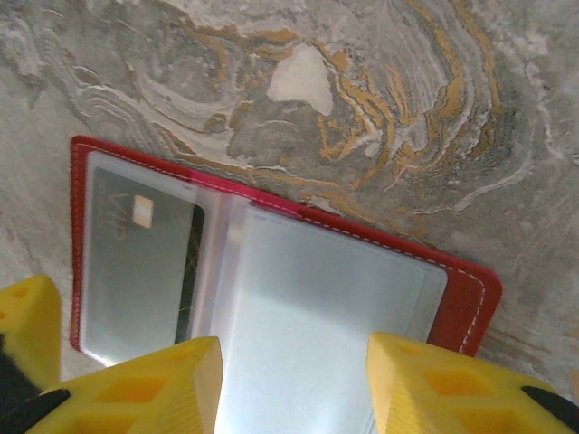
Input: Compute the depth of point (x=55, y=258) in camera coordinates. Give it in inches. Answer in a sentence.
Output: Point (x=55, y=258) is at a depth of 6.9 inches.
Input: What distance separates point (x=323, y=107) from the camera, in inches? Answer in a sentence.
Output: The camera sees point (x=323, y=107) at a depth of 4.0 inches.
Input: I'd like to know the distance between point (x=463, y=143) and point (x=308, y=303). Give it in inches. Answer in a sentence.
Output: In the real scene, point (x=463, y=143) and point (x=308, y=303) are separated by 2.6 inches, point to point.
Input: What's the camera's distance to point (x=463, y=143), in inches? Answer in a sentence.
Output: Point (x=463, y=143) has a depth from the camera of 3.5 inches.
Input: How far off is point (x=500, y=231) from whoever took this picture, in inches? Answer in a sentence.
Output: Point (x=500, y=231) sits 3.5 inches from the camera.
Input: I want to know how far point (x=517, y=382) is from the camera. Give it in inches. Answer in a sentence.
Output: Point (x=517, y=382) lies at roughly 2.5 inches from the camera.
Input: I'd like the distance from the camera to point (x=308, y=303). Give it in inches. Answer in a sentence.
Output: The camera is separated from point (x=308, y=303) by 4.5 inches.
